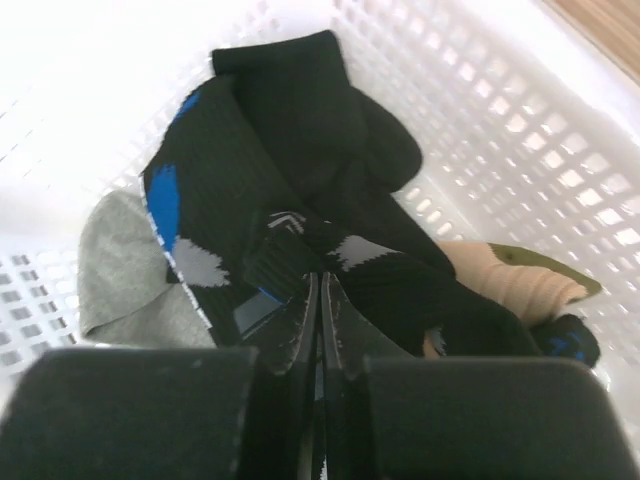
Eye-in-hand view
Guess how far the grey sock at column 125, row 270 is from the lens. 22.3 centimetres
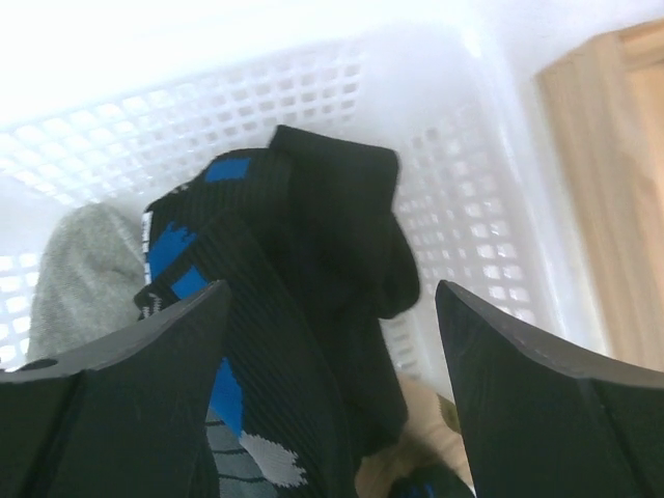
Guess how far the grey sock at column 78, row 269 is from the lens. 21.1 centimetres
